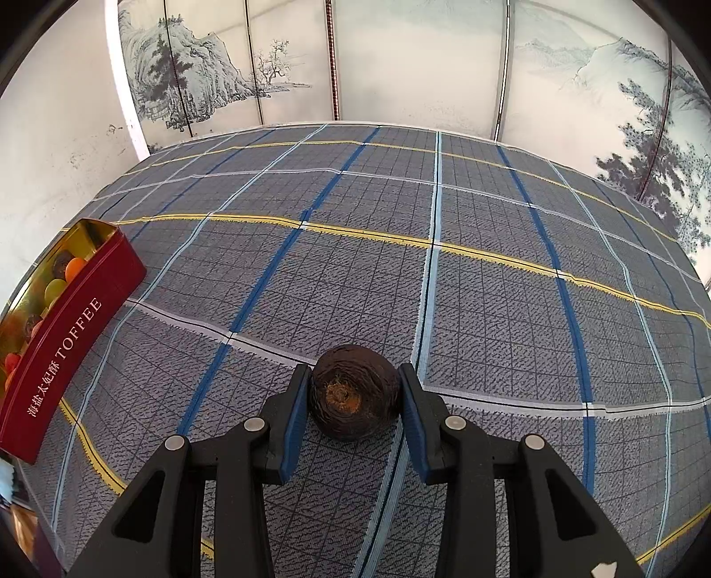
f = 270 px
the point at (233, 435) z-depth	6.9 centimeters.
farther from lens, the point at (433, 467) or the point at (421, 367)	The point at (421, 367).
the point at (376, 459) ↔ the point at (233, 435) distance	6.3 centimeters.
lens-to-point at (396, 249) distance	18.8 centimeters.
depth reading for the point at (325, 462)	10.3 centimeters.
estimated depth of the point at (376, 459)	10.3 centimeters.
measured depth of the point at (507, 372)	12.4 centimeters.
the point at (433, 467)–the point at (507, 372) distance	8.6 centimeters.
